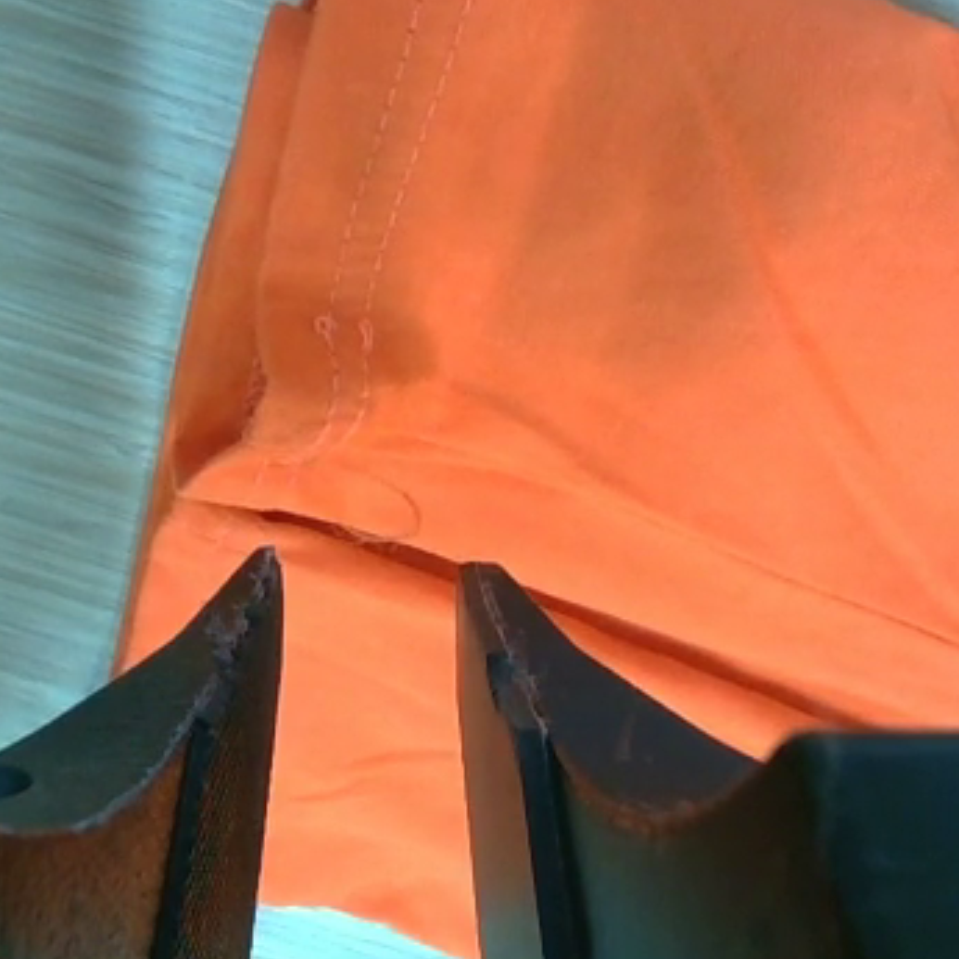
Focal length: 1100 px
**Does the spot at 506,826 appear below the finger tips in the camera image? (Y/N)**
Y.

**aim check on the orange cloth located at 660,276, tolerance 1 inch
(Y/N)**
N

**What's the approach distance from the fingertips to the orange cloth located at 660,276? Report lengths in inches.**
That'd be 1.9 inches.

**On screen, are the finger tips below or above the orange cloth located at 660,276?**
The finger tips appear below the orange cloth located at 660,276 in the picture.

